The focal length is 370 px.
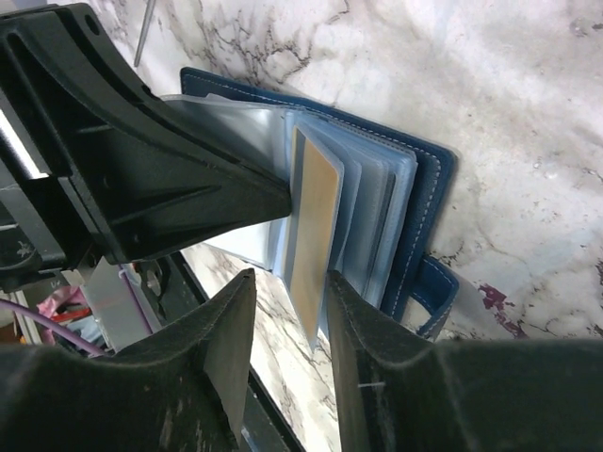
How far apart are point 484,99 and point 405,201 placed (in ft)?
0.133

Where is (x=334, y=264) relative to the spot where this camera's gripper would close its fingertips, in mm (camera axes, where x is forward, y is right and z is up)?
(4, 18, 5)

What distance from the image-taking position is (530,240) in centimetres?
11.5

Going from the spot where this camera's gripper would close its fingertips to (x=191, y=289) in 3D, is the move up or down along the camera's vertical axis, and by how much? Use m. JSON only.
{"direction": "down", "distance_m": 0.037}

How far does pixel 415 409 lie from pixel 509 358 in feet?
0.040

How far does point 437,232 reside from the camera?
138mm

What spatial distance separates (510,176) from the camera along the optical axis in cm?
11.4

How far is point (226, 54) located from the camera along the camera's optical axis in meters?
0.200

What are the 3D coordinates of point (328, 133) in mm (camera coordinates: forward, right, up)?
(149, 10, 39)

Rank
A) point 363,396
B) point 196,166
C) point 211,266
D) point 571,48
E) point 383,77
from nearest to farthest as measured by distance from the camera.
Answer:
point 363,396
point 571,48
point 383,77
point 196,166
point 211,266

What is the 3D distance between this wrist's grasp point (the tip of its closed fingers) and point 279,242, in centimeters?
5.0

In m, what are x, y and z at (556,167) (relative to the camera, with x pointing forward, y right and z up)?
(0.104, 0.072, 0.018)

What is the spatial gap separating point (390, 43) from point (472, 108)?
1.50 inches

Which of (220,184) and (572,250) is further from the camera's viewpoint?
(220,184)

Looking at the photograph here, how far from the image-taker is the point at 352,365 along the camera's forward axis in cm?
6.3

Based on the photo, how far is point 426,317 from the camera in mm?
153

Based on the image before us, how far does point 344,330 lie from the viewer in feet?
0.280

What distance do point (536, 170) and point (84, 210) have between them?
16.3 centimetres

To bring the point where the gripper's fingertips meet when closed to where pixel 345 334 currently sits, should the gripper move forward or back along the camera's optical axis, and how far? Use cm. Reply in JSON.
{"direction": "back", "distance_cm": 6.6}

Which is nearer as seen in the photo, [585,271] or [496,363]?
[496,363]

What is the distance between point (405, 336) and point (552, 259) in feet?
0.213

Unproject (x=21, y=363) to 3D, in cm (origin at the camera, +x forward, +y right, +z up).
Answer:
(3.2, -2.5, -1.2)

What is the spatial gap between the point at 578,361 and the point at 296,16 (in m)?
0.164

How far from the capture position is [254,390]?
0.310m

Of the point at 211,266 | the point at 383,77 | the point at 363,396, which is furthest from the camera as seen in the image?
the point at 211,266

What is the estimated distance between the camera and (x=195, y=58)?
0.224 meters

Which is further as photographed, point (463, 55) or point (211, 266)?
point (211, 266)
